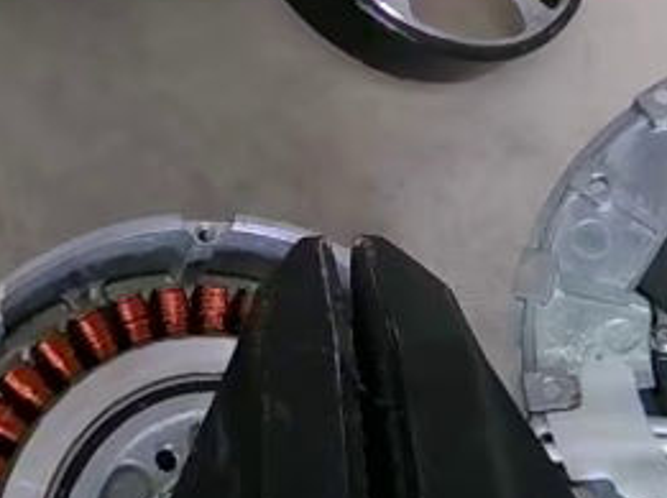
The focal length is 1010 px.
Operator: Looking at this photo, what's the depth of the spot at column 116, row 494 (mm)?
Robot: Looks like 136 millimeters.
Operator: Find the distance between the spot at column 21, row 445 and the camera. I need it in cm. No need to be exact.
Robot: Around 14 centimeters.
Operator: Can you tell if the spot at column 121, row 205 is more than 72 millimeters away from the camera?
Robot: Yes.
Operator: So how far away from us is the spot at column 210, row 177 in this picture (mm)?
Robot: Approximately 183 millimeters.
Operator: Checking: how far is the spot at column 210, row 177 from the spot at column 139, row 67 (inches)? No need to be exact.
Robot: Best guess: 1 inch.
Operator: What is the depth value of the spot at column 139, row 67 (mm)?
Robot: The spot at column 139, row 67 sits about 187 millimeters away.
